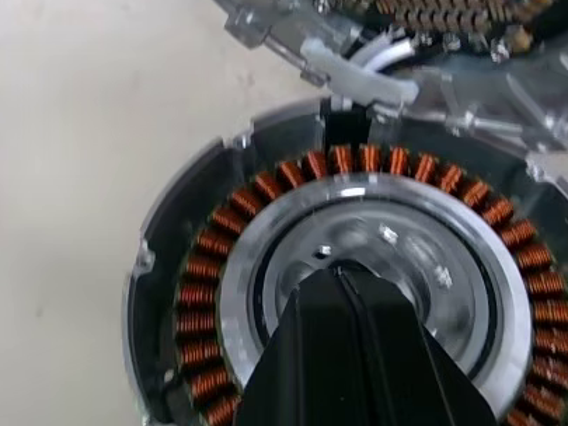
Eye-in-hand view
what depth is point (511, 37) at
3.6 inches
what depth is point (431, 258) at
4.6 inches
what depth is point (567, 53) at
3.3 inches
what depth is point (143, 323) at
4.2 inches
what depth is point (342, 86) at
4.7 inches
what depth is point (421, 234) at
4.7 inches
